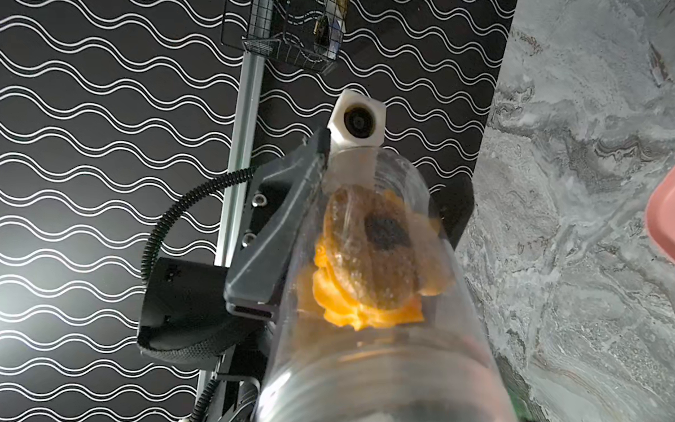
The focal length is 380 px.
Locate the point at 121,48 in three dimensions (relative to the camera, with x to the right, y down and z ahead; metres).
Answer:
(-0.289, -0.206, 0.581)

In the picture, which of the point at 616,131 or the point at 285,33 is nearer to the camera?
the point at 616,131

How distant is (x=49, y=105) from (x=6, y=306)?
0.916ft

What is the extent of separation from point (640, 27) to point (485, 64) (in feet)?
1.09

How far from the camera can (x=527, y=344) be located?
452 mm

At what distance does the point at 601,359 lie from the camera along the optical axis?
345 millimetres

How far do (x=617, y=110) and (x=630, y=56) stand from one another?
0.05 metres

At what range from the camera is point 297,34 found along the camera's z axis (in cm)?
61.8

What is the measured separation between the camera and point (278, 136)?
64.9cm

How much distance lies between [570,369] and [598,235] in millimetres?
143

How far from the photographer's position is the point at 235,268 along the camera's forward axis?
0.626ft

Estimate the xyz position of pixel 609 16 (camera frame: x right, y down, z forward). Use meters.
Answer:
(0.317, -0.211, 0.408)

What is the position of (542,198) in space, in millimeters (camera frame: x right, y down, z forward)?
(272, -16, 469)

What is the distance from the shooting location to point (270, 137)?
2.121 ft

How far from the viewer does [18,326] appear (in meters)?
0.62

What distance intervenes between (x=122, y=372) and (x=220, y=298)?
0.52 m

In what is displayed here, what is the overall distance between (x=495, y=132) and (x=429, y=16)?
225mm

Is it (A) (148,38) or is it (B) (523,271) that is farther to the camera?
(A) (148,38)

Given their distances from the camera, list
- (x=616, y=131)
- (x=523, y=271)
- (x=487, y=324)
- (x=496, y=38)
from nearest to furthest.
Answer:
(x=616, y=131) → (x=523, y=271) → (x=487, y=324) → (x=496, y=38)

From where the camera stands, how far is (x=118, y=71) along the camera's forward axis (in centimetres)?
58.5

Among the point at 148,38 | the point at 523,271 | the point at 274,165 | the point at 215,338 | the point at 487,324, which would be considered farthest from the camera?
the point at 148,38

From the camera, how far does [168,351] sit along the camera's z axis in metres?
0.26

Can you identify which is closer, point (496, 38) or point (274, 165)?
point (274, 165)
